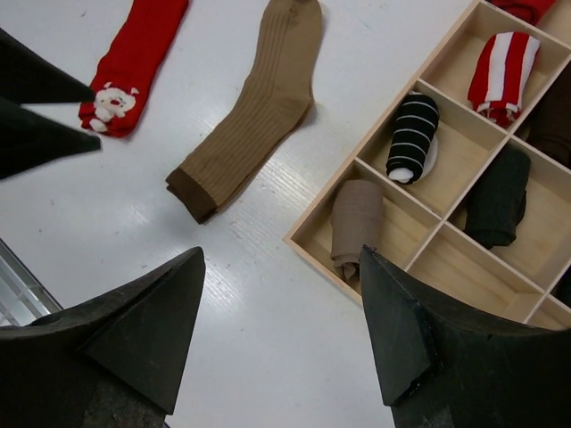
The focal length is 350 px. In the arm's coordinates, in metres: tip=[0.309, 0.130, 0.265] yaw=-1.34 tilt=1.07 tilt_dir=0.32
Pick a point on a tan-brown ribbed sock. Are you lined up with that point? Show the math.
Tan-brown ribbed sock: at (274, 102)
Spot straight below the gripper: (322, 269)
Offset right in the image ≈ -0.061 m
Offset up in the image ≈ 0.204 m
Image right, in the arm's axes = (cos(yaw), sin(yaw)) = (cos(-1.34), sin(-1.34)) = (0.229, -0.973)
Image up, in the arm's axes = (-sin(yaw), cos(yaw)) = (0.973, 0.229)
Move = offset right * image right + offset up * image up = -0.061 * (0.229, -0.973) + 0.204 * (0.973, 0.229) = (0.185, 0.106) m
Goal = tip + move = (0.309, 0.130) + (0.185, 0.106) = (0.494, 0.236) m
Length of the move = sqrt(0.185^2 + 0.106^2) = 0.213 m
Lined up (within 0.02 m)? 0.213 >= 0.02, so no
